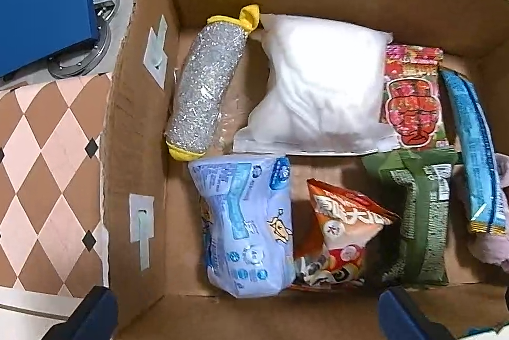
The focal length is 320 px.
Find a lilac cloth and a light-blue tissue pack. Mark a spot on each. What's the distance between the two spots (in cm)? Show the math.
Lilac cloth: pixel (501, 242), depth ≈ 20.0 cm
Light-blue tissue pack: pixel (244, 226), depth ≈ 18.9 cm
Gap in the image plane ≈ 21.2 cm
Depth gap = 20.0 - 18.9 = 1.1 cm
Distance = √(gap in the image plane² + depth gap²) = √(21.2² + 1.1²) = 21.2 cm
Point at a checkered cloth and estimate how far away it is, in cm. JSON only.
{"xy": [33, 174], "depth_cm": 24.9}
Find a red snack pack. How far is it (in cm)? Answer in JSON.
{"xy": [411, 95], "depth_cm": 22.0}
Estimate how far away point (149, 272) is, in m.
0.199
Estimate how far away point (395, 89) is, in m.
0.225
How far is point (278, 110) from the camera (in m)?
0.206
